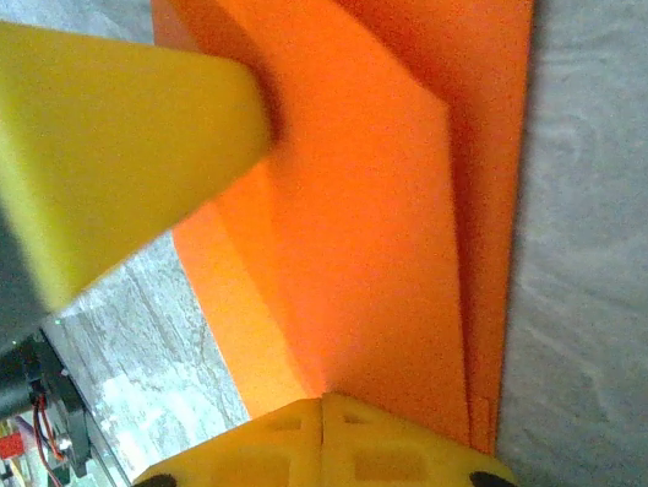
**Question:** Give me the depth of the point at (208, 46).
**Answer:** 0.094 meters

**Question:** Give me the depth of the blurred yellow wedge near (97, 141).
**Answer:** 0.059 meters

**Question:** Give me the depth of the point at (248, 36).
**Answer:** 0.083 meters

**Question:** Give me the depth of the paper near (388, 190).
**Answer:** 0.068 meters

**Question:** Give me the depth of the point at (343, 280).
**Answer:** 0.080 meters

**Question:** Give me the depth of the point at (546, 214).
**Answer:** 0.056 meters

